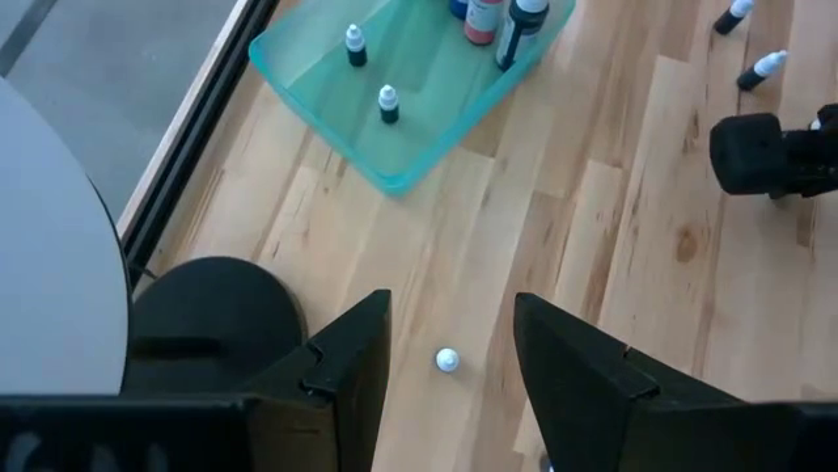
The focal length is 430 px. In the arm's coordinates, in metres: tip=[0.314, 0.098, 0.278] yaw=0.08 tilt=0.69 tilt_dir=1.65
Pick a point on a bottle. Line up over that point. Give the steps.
Bottle: at (521, 34)
Spot straight below the gripper: (436, 369)
Gap right in the image ≈ 0.081 m
Gap up in the image ≈ 0.290 m
Image right, in the arm's axes = (cos(yaw), sin(yaw)) = (cos(0.08), sin(0.08)) = (0.997, 0.080)
Image up, in the arm's axes = (-sin(yaw), cos(yaw)) = (-0.080, 0.997)
Move = gap right × image right + gap up × image up = 0.081 × (0.997, 0.080) + 0.290 × (-0.080, 0.997) = (0.058, 0.296) m
Goal = tip + move = (0.314, 0.098) + (0.058, 0.296) = (0.372, 0.394) m
Distance to move = √(0.058² + 0.296²) = 0.302 m
Lined up already (within 0.02 m)? 0.302 ≥ 0.02, so no
